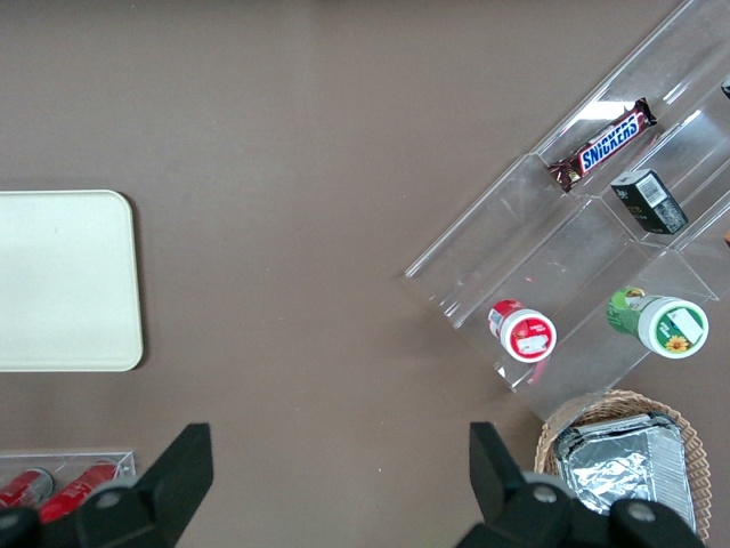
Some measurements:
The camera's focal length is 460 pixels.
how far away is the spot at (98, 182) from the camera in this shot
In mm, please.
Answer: 619 millimeters
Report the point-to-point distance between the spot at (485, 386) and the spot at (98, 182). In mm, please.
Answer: 601 millimeters
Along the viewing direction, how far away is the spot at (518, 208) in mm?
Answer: 598 millimeters
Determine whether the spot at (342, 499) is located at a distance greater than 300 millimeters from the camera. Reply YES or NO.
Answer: YES
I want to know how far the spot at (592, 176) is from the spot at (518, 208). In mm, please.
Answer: 97 millimeters
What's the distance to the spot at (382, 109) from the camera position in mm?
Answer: 591 millimeters
